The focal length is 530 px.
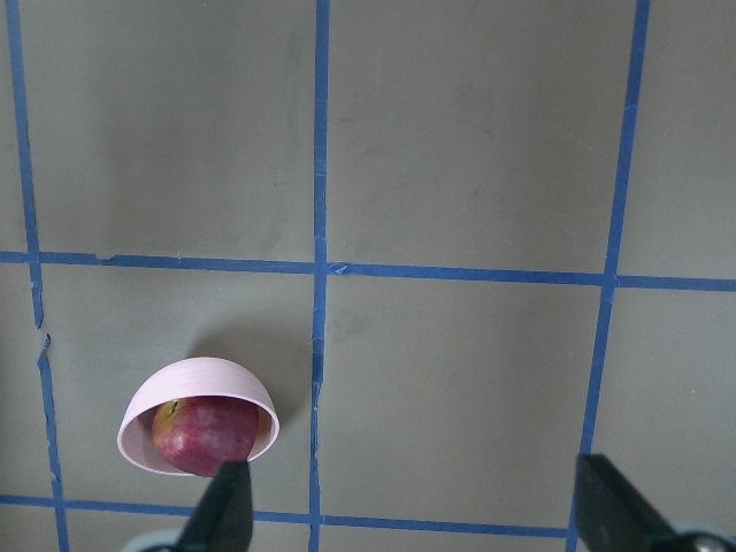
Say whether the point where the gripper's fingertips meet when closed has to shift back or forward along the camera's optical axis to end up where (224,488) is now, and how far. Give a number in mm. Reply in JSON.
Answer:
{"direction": "back", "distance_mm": 32}

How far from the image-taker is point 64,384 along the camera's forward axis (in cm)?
47.5

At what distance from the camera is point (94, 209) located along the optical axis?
0.44 meters

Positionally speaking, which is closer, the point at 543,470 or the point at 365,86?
the point at 365,86

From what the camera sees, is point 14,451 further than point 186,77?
Yes

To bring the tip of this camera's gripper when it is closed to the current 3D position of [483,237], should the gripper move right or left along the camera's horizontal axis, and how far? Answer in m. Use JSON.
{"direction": "right", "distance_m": 0.079}

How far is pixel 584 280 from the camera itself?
434mm

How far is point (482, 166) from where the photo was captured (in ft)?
1.37

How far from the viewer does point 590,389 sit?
1.490 ft

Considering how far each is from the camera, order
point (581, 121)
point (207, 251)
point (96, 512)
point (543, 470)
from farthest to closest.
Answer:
point (96, 512) > point (543, 470) > point (207, 251) > point (581, 121)

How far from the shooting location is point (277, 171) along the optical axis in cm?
42.5

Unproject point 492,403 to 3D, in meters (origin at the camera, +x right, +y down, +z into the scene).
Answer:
(0.106, 0.108, 0.460)

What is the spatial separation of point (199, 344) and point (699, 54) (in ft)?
1.49

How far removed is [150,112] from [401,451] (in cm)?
35.3

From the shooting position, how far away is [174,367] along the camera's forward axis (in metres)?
0.43

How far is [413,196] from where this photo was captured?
16.72 inches

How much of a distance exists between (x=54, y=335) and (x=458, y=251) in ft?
1.17

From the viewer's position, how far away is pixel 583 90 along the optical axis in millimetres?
402

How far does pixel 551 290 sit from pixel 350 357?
17.6 centimetres

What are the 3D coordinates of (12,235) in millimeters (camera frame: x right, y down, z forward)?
(-300, -36, 447)

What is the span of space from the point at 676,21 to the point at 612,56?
0.166ft

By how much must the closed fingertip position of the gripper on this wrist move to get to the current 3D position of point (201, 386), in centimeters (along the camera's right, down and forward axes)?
(-13.9, 2.5, 24.4)

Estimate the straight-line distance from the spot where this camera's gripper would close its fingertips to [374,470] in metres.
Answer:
0.34

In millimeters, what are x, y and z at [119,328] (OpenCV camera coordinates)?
(-217, 44, 461)

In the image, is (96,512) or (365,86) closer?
(365,86)

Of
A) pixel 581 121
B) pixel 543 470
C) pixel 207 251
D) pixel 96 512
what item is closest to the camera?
pixel 581 121

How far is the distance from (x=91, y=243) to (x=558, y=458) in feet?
1.45
